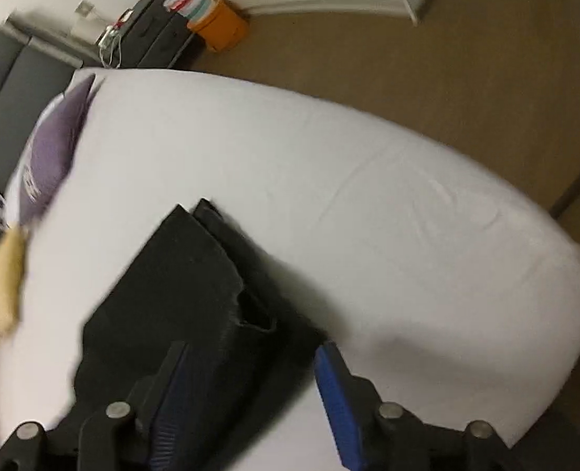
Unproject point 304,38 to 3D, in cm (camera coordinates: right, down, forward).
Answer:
(8.1, -79.8, 113.6)

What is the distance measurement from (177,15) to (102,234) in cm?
158.6

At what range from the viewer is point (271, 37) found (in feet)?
4.197

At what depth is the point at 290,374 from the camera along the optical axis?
0.171 meters

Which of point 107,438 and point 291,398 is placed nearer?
point 107,438

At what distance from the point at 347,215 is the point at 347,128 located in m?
0.064

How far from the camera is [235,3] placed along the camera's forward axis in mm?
1361

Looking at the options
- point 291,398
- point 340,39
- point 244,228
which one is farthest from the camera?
point 340,39

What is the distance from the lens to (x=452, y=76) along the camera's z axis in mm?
738

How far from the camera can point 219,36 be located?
4.539ft

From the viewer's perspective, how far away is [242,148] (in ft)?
0.876

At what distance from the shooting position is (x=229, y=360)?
17.1 cm

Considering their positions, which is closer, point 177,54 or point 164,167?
point 164,167

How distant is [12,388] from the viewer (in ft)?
2.183

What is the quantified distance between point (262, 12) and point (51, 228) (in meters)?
1.406

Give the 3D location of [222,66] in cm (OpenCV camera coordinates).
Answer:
(-30.4, -83.7, 141.4)

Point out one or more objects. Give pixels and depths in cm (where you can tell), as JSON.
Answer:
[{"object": "leg hems", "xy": [199, 290]}, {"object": "orange box", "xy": [220, 25], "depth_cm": 134.2}]

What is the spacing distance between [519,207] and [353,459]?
14.3cm
